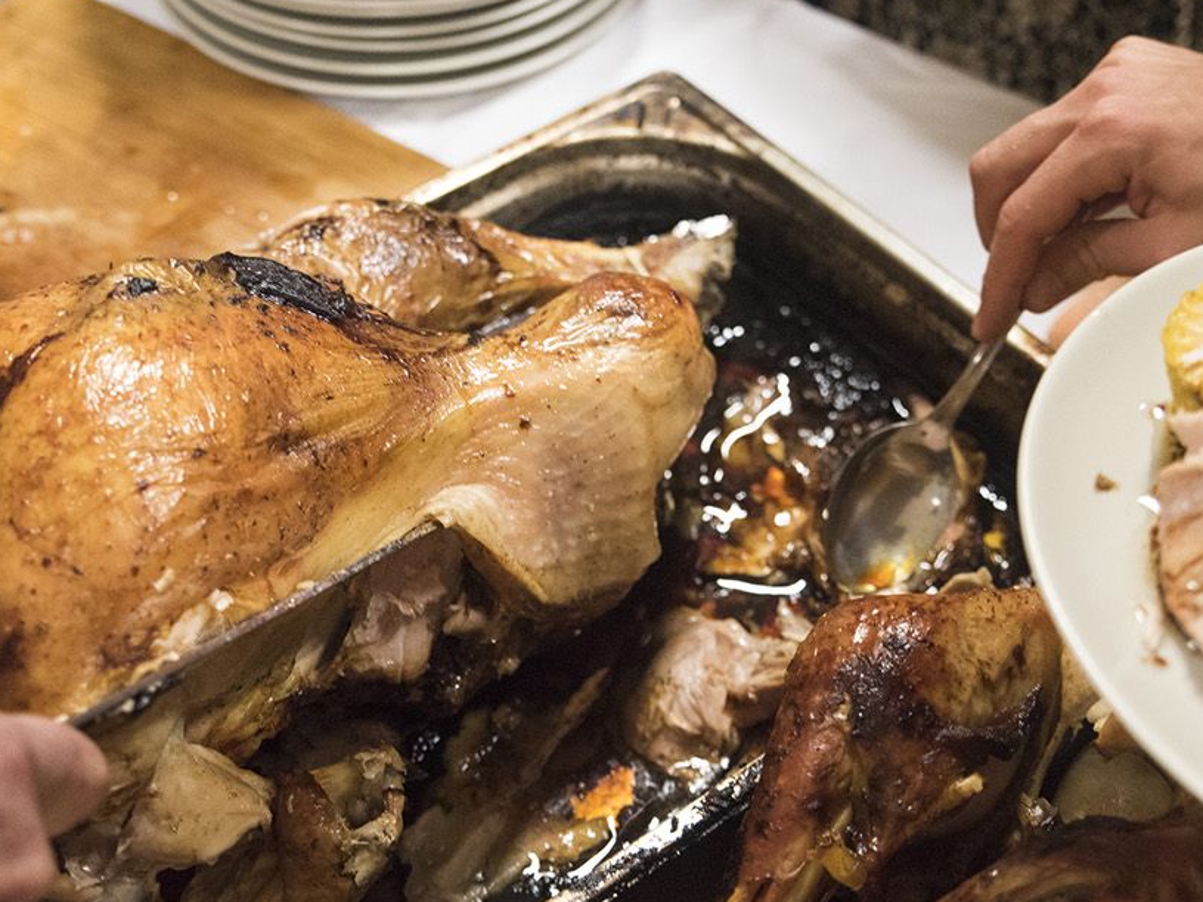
the serving spoon at column 901, row 492 depth value: 85.5 cm
breadth of the serving spoon at column 901, row 492: 5.2 cm
